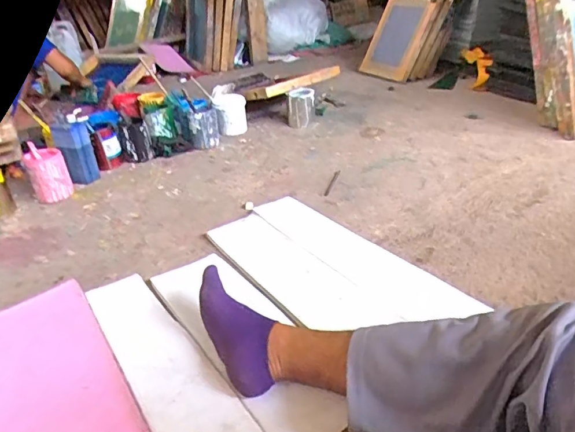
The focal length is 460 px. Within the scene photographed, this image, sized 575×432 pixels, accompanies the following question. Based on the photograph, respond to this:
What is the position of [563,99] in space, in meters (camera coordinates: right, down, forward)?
(0.853, -0.361, 1.422)

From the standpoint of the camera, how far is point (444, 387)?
0.56m

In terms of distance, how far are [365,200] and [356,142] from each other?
35.0 cm

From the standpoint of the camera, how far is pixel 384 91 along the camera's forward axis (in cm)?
171.0

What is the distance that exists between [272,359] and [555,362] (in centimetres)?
37.8

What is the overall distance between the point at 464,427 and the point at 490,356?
0.290 feet

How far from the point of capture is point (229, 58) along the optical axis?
2.13 m

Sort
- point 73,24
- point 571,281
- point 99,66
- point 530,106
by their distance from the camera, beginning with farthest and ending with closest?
point 73,24 → point 99,66 → point 530,106 → point 571,281

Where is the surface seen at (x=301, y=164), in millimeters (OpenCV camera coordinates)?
(40, -153, 1358)

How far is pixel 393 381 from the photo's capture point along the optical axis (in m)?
0.59

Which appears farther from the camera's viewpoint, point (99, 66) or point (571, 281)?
point (99, 66)

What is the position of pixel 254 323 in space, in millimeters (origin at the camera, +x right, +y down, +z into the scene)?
(-52, 172, 735)

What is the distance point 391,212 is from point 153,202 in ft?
2.02

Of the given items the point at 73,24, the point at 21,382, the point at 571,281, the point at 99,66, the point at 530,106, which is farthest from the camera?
the point at 73,24

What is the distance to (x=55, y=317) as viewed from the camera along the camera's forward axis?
83.9 cm

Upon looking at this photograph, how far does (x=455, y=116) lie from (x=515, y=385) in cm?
114.8

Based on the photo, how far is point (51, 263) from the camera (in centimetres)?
100.7

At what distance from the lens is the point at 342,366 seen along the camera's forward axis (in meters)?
0.66

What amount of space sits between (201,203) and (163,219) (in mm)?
100

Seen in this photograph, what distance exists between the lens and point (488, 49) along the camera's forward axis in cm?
172.5

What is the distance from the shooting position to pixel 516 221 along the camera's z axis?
3.463 feet

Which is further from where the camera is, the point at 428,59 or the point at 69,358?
the point at 428,59

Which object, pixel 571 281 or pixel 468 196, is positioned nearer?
pixel 571 281
